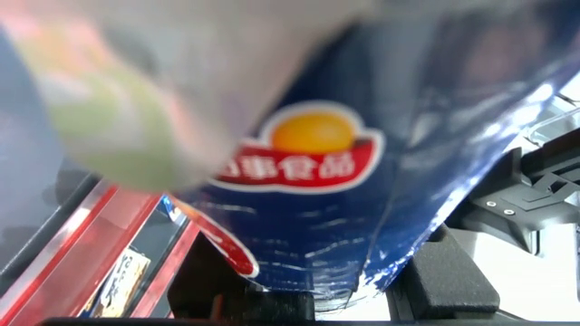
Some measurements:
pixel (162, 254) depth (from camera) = 483mm
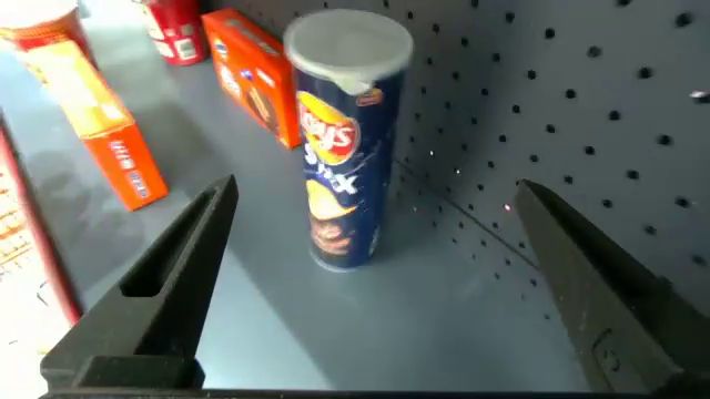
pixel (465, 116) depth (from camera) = 271mm
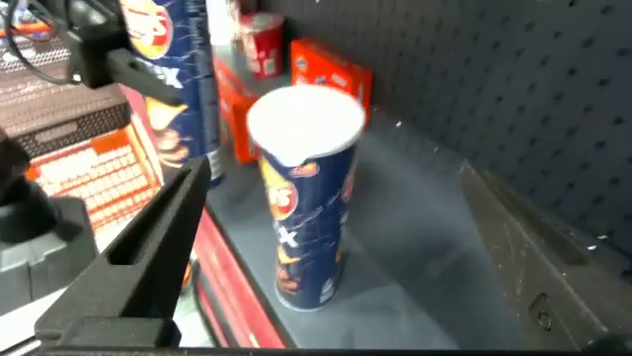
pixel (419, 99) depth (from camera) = 445mm
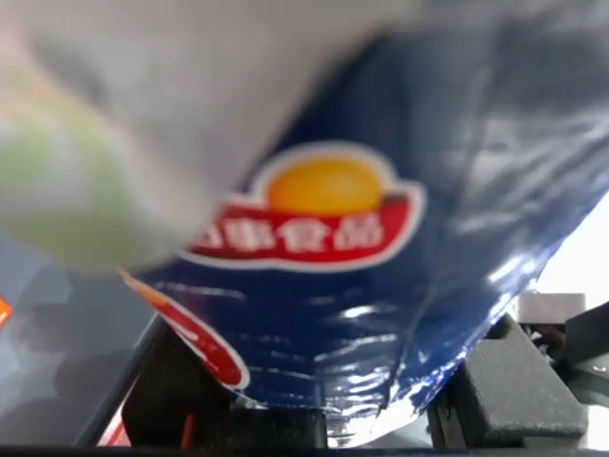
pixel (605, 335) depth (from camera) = 266mm
